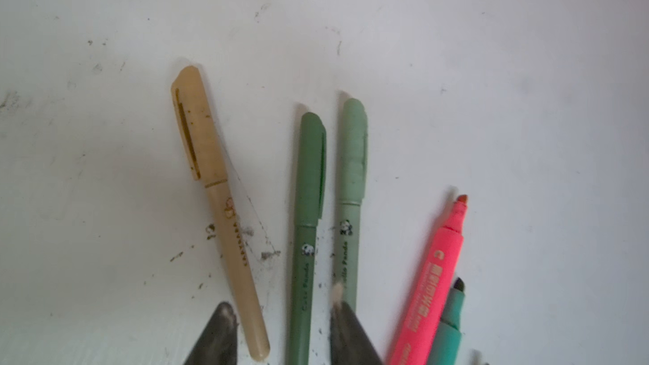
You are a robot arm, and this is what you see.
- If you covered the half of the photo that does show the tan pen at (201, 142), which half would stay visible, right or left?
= right
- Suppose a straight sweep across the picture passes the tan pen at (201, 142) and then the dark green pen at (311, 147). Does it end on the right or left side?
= right
